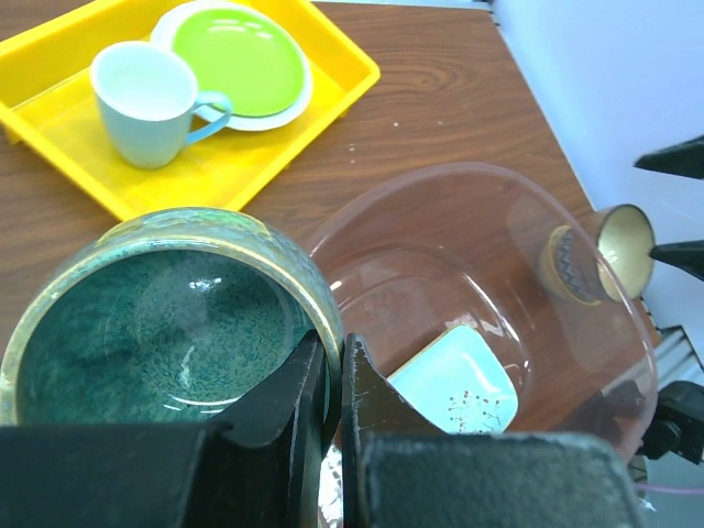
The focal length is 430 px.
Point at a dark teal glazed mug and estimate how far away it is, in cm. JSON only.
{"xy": [169, 316], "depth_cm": 15.9}
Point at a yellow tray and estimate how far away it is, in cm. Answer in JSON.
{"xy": [47, 101], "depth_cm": 43.0}
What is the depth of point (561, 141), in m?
0.843
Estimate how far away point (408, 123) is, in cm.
64.2
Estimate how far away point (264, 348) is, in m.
0.167
